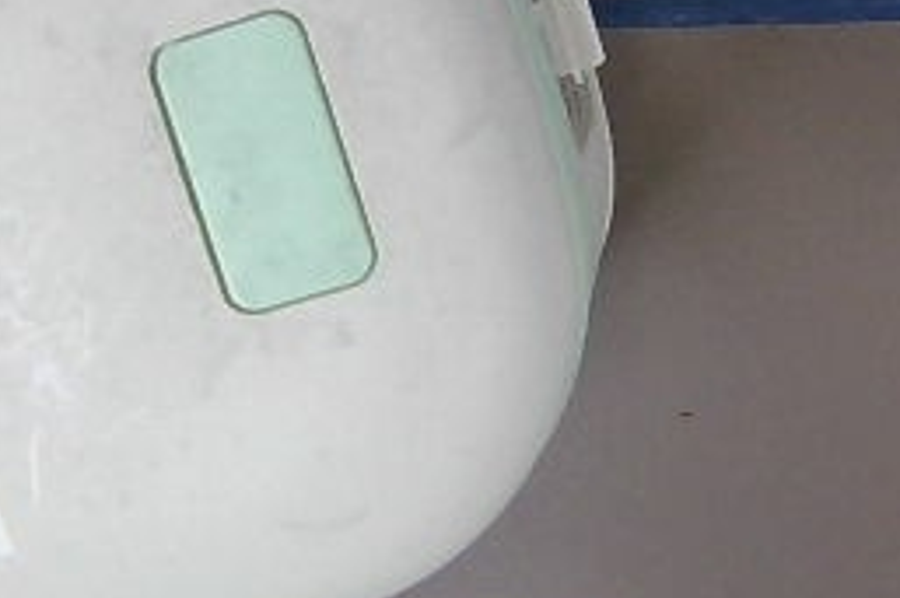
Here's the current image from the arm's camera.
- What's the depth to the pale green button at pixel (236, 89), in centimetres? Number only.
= 25.2
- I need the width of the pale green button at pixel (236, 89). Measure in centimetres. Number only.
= 2.5
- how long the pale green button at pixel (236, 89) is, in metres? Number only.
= 0.044
